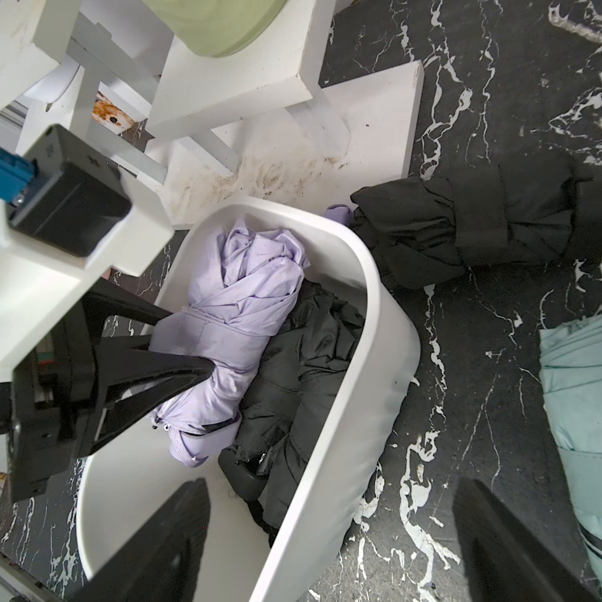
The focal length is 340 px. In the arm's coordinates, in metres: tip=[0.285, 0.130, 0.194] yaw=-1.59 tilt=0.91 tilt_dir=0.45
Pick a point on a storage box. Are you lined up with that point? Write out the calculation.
Storage box: at (387, 375)
Going straight down, the gripper lands at: (459, 453)
Gap right in the picture ≈ -0.023 m
Gap up in the picture ≈ 0.045 m
Picture right, in the arm's axes = (cos(yaw), sin(yaw)) = (cos(-1.59), sin(-1.59)) = (-0.019, -1.000)
Picture up, in the arm's axes = (-sin(yaw), cos(yaw)) = (1.000, -0.019)
Move = gap right × picture right + gap up × picture up = -0.023 × (-0.019, -1.000) + 0.045 × (1.000, -0.019) = (0.045, 0.022) m
Goal = tip + move = (0.285, 0.130) + (0.045, 0.022) = (0.330, 0.152) m
Length of the move = √(0.045² + 0.022²) = 0.050 m
Lined up (within 0.02 m)? 0.050 ≥ 0.02, so no
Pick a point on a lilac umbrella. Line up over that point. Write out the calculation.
Lilac umbrella: at (229, 312)
Going straight down, the gripper lands at: (459, 453)
Gap right in the picture ≈ -0.120 m
Gap up in the picture ≈ 0.085 m
Picture right, in the arm's axes = (cos(yaw), sin(yaw)) = (cos(-1.59), sin(-1.59)) = (-0.019, -1.000)
Picture up, in the arm's axes = (-sin(yaw), cos(yaw)) = (1.000, -0.019)
Move = gap right × picture right + gap up × picture up = -0.120 × (-0.019, -1.000) + 0.085 × (1.000, -0.019) = (0.087, 0.118) m
Goal = tip + move = (0.285, 0.130) + (0.087, 0.118) = (0.372, 0.248) m
Length of the move = √(0.087² + 0.118²) = 0.147 m
Lined up already (within 0.02 m)? 0.147 ≥ 0.02, so no
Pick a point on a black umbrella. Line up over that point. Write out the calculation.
Black umbrella: at (308, 365)
Going straight down, the gripper lands at: (459, 453)
Gap right in the picture ≈ -0.094 m
Gap up in the picture ≈ 0.057 m
Picture right, in the arm's axes = (cos(yaw), sin(yaw)) = (cos(-1.59), sin(-1.59)) = (-0.019, -1.000)
Picture up, in the arm's axes = (-sin(yaw), cos(yaw)) = (1.000, -0.019)
Move = gap right × picture right + gap up × picture up = -0.094 × (-0.019, -1.000) + 0.057 × (1.000, -0.019) = (0.059, 0.093) m
Goal = tip + move = (0.285, 0.130) + (0.059, 0.093) = (0.344, 0.223) m
Length of the move = √(0.059² + 0.093²) = 0.110 m
Lined up already (within 0.02 m)? 0.110 ≥ 0.02, so no
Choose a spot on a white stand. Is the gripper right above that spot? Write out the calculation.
White stand: at (282, 157)
Going straight down, the gripper lands at: (459, 453)
Gap right in the picture ≈ -0.165 m
Gap up in the picture ≈ 0.294 m
Picture right, in the arm's axes = (cos(yaw), sin(yaw)) = (cos(-1.59), sin(-1.59)) = (-0.019, -1.000)
Picture up, in the arm's axes = (-sin(yaw), cos(yaw)) = (1.000, -0.019)
Move = gap right × picture right + gap up × picture up = -0.165 × (-0.019, -1.000) + 0.294 × (1.000, -0.019) = (0.297, 0.159) m
Goal = tip + move = (0.285, 0.130) + (0.297, 0.159) = (0.582, 0.289) m
Length of the move = √(0.297² + 0.159²) = 0.337 m
Lined up (within 0.02 m)? 0.337 ≥ 0.02, so no
